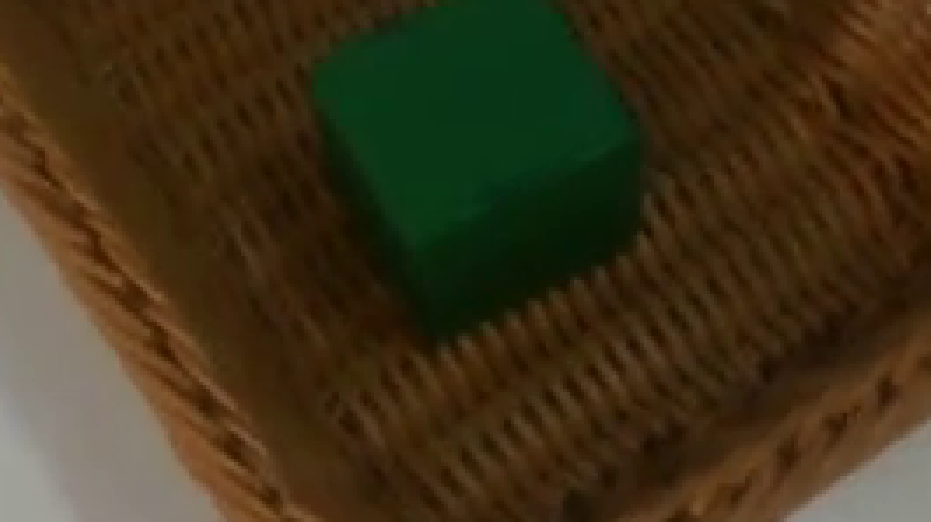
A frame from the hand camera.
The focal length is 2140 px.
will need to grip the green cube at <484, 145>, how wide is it 2 inches
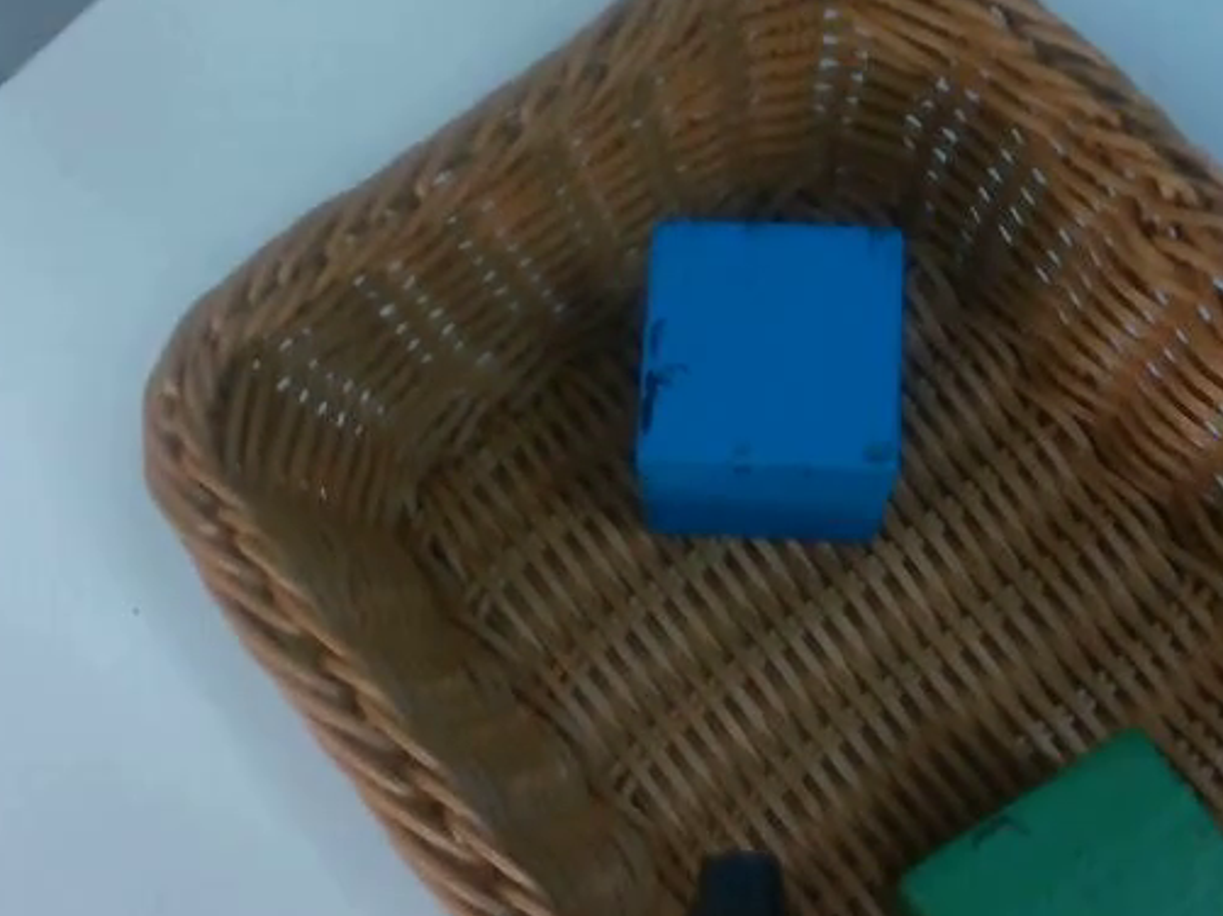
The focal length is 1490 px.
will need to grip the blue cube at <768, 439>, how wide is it 2 inches
